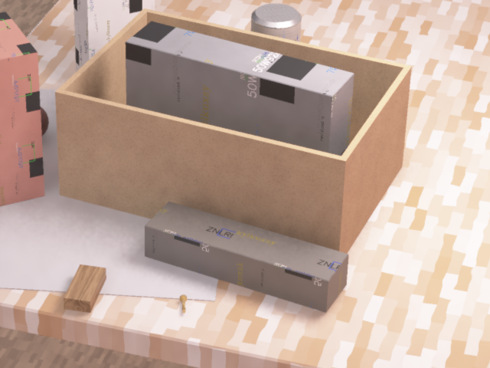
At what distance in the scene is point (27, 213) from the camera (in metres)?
1.59

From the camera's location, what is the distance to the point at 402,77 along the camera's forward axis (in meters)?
1.60

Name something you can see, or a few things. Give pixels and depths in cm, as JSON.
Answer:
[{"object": "box", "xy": [246, 256], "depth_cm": 147.4}]

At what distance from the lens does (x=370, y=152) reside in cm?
154.1

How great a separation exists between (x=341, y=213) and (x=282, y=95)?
4.86 inches

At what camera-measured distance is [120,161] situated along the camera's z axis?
1.56m

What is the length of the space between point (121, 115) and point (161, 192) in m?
0.09

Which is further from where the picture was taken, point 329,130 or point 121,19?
point 121,19

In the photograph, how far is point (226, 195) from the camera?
5.032 feet

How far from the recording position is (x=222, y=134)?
4.920ft

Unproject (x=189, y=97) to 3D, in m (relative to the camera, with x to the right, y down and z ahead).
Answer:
(-0.054, -0.084, 1.551)

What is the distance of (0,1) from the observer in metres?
4.02

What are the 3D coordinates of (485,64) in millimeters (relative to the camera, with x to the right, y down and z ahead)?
(284, -141, 1879)

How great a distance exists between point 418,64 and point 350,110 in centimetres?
36.5

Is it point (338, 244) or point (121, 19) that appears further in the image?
point (121, 19)

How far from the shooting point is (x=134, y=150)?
1.55 meters

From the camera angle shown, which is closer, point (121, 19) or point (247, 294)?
point (247, 294)

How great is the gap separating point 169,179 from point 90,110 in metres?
0.10
